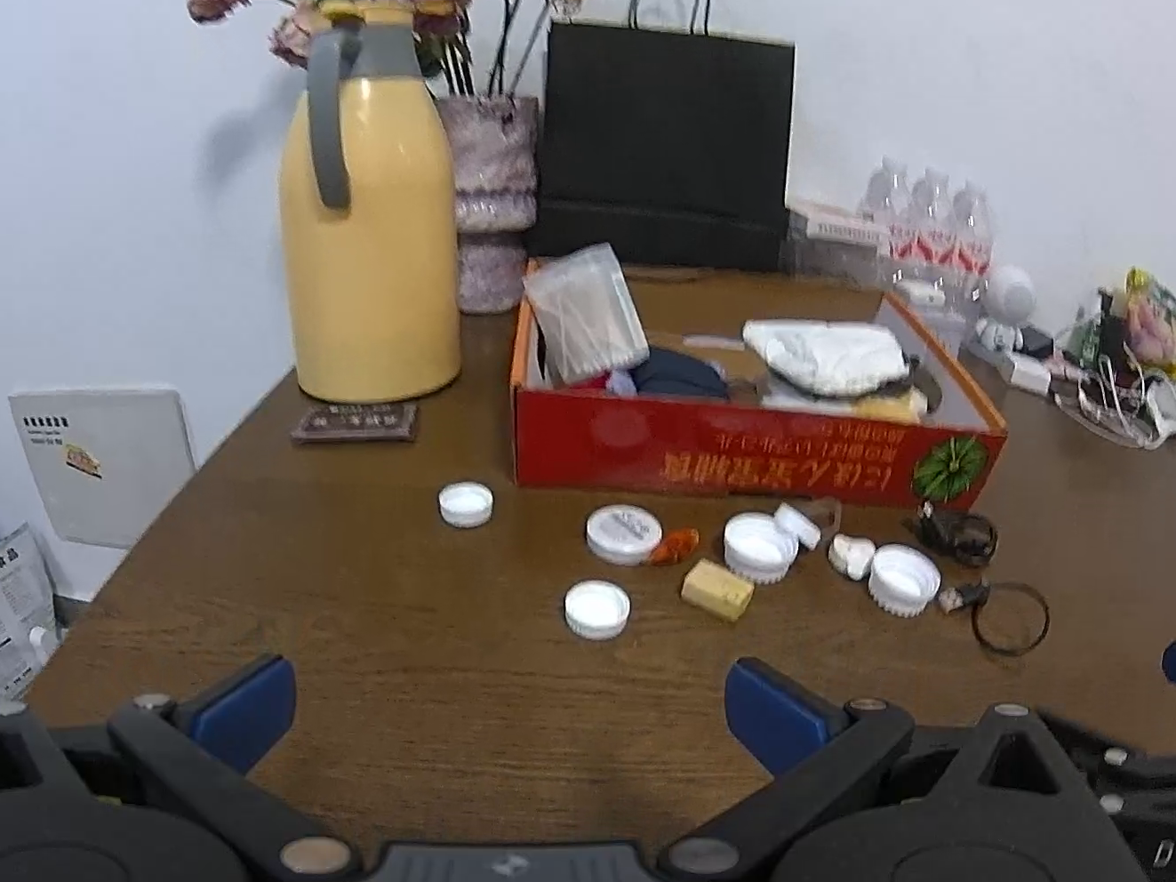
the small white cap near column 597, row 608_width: 0.030 m.
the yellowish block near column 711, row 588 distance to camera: 0.311 m.
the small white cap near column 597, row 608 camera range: 0.303 m.
